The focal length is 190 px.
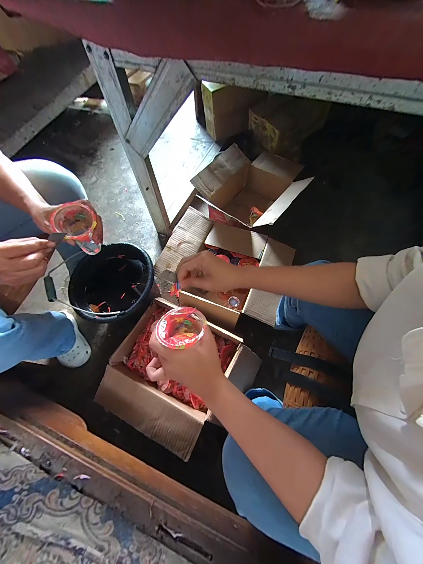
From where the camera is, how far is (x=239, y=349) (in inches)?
24.21

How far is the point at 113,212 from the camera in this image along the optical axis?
1.057m

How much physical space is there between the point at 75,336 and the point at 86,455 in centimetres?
43.4

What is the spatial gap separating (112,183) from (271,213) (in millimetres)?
959

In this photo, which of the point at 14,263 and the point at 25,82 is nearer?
the point at 14,263

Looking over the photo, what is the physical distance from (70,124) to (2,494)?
193.8 centimetres

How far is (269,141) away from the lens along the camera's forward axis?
104.0 centimetres

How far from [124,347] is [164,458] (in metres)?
0.369

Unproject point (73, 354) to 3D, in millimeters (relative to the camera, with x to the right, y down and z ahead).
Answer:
(-497, 261, 703)

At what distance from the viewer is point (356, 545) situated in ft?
0.554

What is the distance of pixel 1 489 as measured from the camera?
1.080 ft

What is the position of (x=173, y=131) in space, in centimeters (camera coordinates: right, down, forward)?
(-26.3, -104.2, 134.9)

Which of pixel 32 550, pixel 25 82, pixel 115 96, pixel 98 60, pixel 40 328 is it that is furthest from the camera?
pixel 25 82

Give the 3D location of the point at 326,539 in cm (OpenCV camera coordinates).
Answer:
(11.2, 24.9, 18.9)

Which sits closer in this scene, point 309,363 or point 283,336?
point 309,363

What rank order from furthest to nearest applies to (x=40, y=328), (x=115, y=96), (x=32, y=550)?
(x=40, y=328), (x=115, y=96), (x=32, y=550)

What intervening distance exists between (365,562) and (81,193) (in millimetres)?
779

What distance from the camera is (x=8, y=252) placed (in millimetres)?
296

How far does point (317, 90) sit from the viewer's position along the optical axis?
342mm

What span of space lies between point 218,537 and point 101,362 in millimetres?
613

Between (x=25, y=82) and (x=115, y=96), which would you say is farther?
(x=25, y=82)

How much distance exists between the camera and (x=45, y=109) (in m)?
1.054

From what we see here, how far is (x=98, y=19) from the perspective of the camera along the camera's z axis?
374 millimetres
